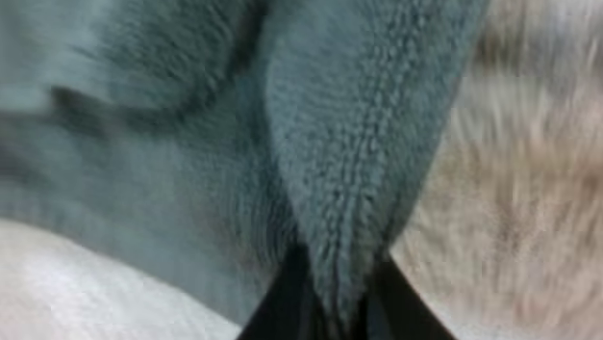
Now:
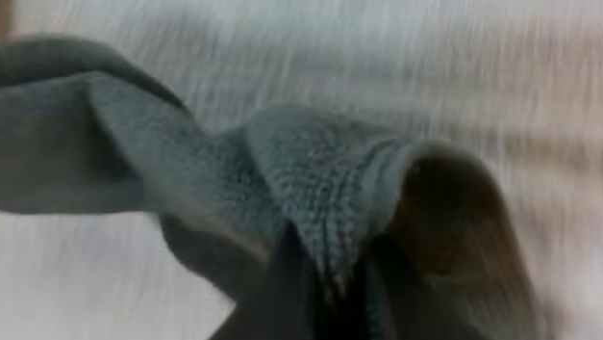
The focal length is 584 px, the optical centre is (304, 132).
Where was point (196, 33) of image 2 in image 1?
out of view
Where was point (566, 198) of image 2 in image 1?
[525, 99]
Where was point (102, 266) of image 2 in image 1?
out of view
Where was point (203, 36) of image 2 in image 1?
out of view
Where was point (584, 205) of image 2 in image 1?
[558, 107]
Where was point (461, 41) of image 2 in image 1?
out of view
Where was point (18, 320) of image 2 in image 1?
out of view
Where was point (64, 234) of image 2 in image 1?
out of view
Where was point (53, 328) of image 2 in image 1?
out of view
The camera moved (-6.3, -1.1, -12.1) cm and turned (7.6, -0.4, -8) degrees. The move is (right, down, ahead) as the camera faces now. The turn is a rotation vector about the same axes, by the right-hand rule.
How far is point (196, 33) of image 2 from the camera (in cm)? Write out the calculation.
Same point in image 1: out of view, so can't triangulate
Depth ≈ 33.8 cm
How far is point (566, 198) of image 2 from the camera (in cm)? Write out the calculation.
Same point in image 1: (525, 99)
Lens distortion: small
Corrected for the turn = (525, 99) rotated by (-7.6, 0.4, 8) degrees = (528, 208)
Disparity in x = 528 - 566 = -38 px
Pixels from centre = 528 - 304 = 224 px
Depth = (focal length × move right - pixels from centre × move ahead) / disparity = (584 × (-6.3) - 224 × (-12.1)) / (-38) = (-3679.2 - (-2710.4)) / (-38) = -968.8 / (-38) = 25.5 cm
